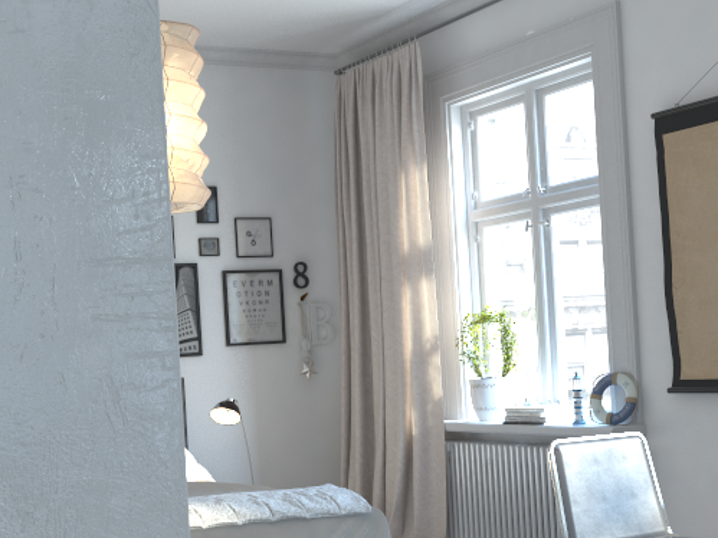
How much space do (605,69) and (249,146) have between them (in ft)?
7.37

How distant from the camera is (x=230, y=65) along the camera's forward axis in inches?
280

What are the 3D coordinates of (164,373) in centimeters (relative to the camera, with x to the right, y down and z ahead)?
(-11, 6, 69)

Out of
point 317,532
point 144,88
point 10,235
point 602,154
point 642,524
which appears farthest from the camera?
point 602,154

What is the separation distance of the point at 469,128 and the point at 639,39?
4.27 ft

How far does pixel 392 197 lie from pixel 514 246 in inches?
26.6

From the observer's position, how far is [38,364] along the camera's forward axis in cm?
65

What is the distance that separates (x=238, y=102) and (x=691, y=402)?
3.12 meters

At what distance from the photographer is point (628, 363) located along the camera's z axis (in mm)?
5503

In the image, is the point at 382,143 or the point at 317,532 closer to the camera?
the point at 317,532

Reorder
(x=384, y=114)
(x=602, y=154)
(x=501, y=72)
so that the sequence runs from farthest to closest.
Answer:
(x=384, y=114)
(x=501, y=72)
(x=602, y=154)

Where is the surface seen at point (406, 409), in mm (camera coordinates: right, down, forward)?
(240, 712, 6480)

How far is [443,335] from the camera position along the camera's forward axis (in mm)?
6637

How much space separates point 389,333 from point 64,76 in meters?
5.99

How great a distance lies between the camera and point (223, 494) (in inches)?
191

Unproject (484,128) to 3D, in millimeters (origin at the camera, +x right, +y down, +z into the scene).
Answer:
(622, -700, 6575)

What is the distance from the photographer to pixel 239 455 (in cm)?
694

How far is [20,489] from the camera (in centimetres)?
64

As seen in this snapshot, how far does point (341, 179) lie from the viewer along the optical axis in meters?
7.06

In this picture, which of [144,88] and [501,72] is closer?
[144,88]

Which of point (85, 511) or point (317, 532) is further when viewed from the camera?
point (317, 532)

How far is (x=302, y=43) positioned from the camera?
7.06m

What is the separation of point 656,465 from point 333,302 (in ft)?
8.08
